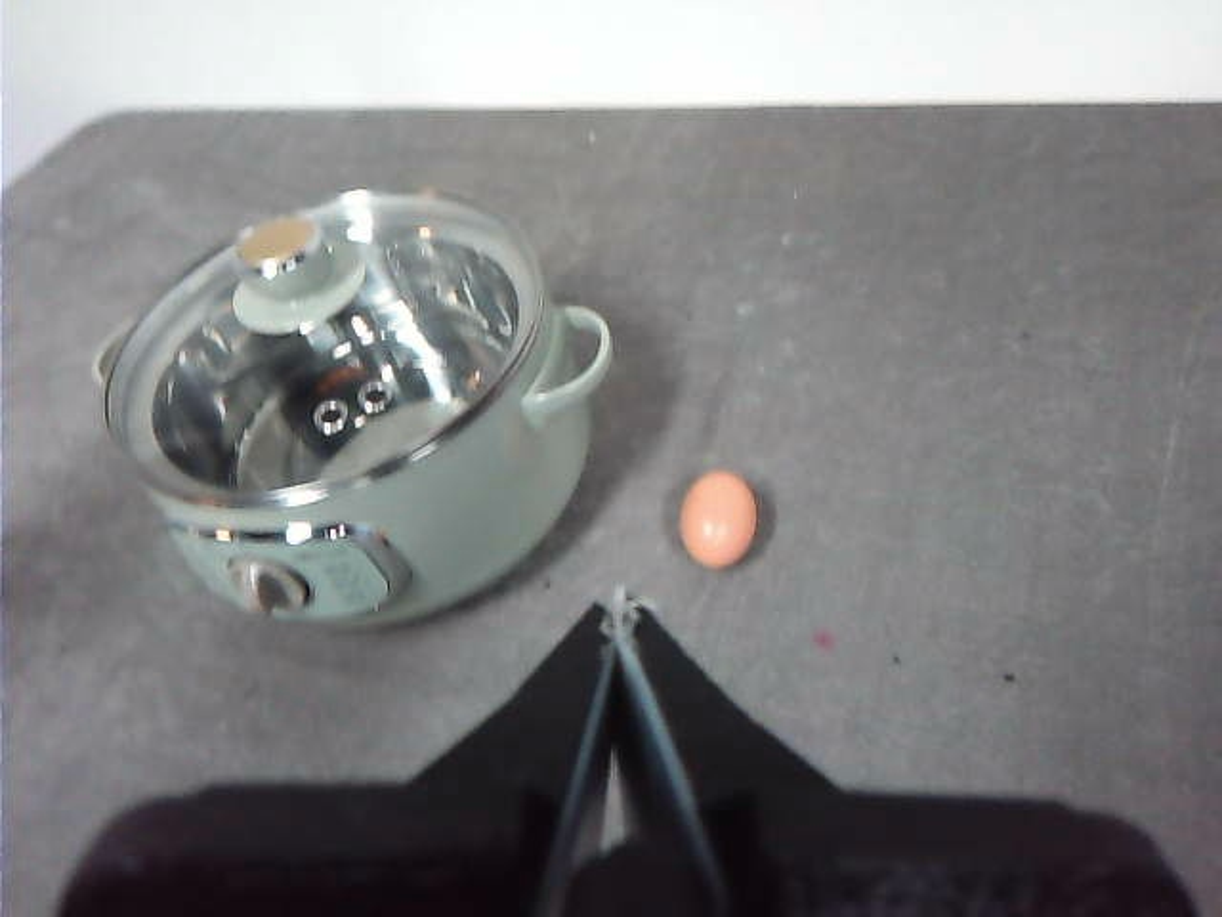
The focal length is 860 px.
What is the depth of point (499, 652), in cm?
47.6
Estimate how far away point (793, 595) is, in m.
0.469
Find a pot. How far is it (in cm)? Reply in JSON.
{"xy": [365, 440], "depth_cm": 55.4}
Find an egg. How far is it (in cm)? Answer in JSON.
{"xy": [720, 518], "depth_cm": 46.6}
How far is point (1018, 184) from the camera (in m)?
0.649
